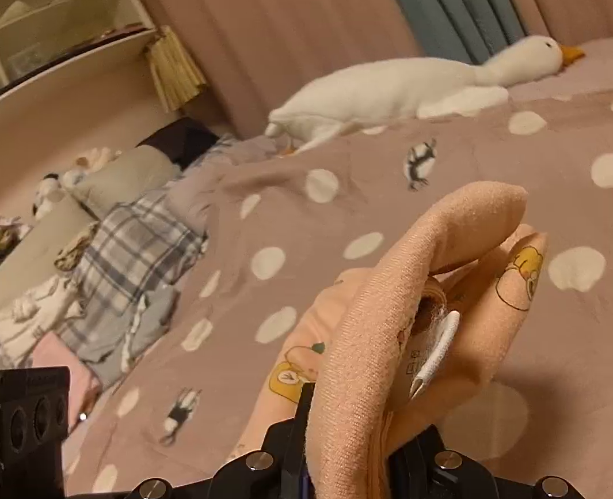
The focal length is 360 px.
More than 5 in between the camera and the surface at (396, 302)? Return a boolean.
false
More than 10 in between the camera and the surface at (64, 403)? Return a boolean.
false
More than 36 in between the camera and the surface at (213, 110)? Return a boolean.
true
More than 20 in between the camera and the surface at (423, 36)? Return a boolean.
true
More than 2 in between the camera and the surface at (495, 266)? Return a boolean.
true
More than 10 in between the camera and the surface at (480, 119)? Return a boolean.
true
